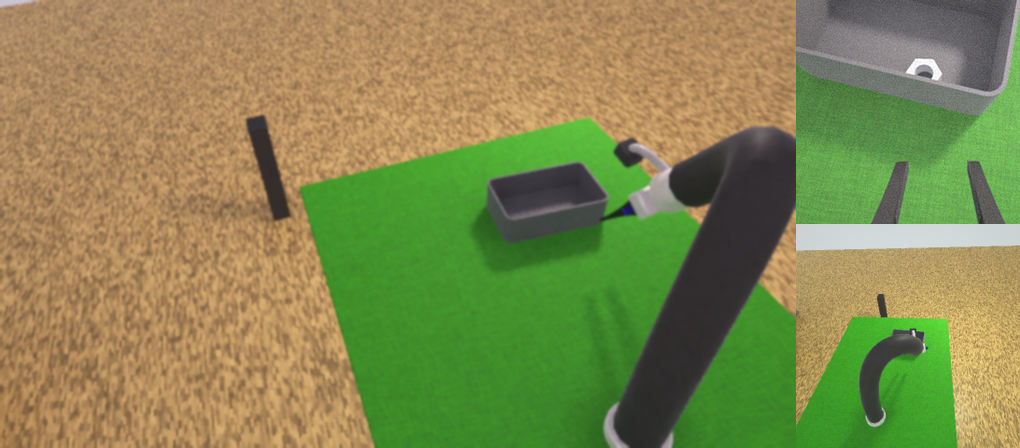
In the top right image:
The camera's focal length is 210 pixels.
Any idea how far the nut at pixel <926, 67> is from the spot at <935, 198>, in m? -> ~0.132 m
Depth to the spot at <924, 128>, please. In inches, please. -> The spot at <924, 128> sits about 8.6 in away.
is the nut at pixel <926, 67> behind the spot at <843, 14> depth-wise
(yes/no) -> no
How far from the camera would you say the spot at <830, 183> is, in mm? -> Depth: 217 mm.
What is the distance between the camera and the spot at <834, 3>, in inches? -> About 10.3 in from the camera.
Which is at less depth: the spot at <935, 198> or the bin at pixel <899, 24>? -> The spot at <935, 198> is the nearer one.
